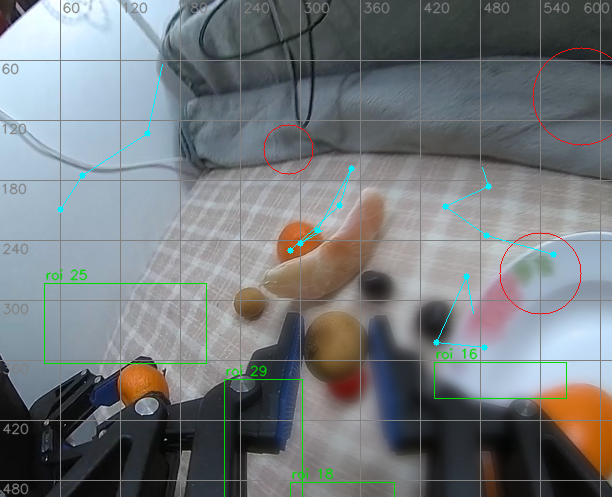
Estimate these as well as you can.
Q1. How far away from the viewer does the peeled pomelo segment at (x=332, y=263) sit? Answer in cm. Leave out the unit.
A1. 22.3

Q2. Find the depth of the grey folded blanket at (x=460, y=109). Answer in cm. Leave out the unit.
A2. 20.8

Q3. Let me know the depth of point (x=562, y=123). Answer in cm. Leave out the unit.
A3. 16.3

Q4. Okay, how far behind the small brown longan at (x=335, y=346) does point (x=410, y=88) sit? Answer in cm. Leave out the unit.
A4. 11.9

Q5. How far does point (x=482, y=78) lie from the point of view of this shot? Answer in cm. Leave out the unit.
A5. 19.1

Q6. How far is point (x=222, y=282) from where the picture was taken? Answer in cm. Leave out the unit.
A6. 30.6

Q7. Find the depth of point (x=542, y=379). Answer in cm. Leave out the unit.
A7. 12.8

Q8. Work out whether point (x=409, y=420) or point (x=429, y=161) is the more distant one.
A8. point (x=429, y=161)

